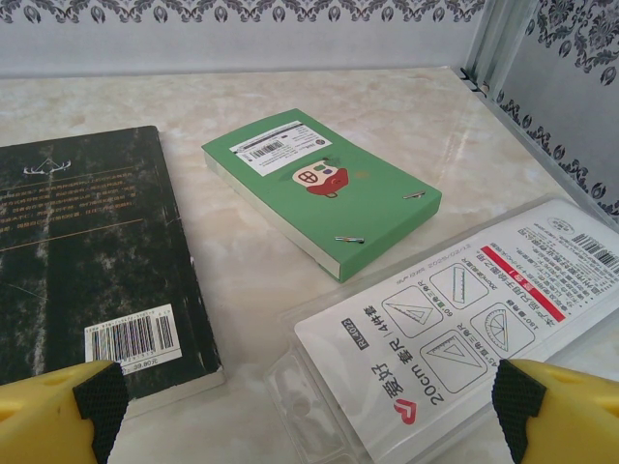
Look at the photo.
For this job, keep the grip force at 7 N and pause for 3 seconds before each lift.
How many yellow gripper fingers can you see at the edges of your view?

Two yellow fingers

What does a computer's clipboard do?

It temporarily holds copied or cut data so that it can be pasted elsewhere.

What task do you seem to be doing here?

Perhaps picking up stationery items

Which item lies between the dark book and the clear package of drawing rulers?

The green book-like item lies between them.

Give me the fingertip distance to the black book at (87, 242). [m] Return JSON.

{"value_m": 0.168}

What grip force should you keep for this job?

You should keep the grip force at 7 N.

